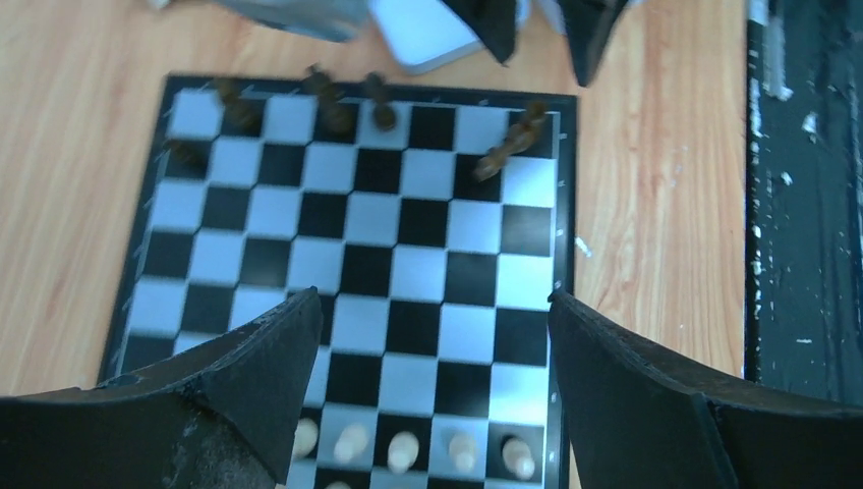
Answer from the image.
Is the arm lined up on the dark brown chessman located at (376, 84), give or take 30 millimeters?
A. No B. Yes
A. No

Is the arm lined up on the board located at (357, 214), give or take 50 millimeters?
A. No B. Yes
A. No

If we only count the gripper's forward direction, how far is the dark brown chessman located at (376, 84) from the fingertips?
A. 251 millimeters B. 174 millimeters C. 120 millimeters
B. 174 millimeters

